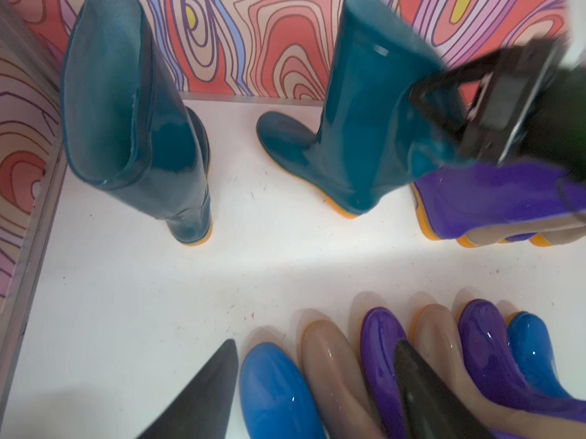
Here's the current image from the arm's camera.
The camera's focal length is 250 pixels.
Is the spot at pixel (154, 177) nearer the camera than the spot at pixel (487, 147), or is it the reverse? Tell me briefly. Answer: Should be the spot at pixel (487, 147).
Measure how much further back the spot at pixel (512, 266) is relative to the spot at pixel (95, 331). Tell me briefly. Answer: 3.7 inches, approximately.
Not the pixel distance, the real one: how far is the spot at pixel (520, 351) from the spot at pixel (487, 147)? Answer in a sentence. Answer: It comes to 16.8 inches.
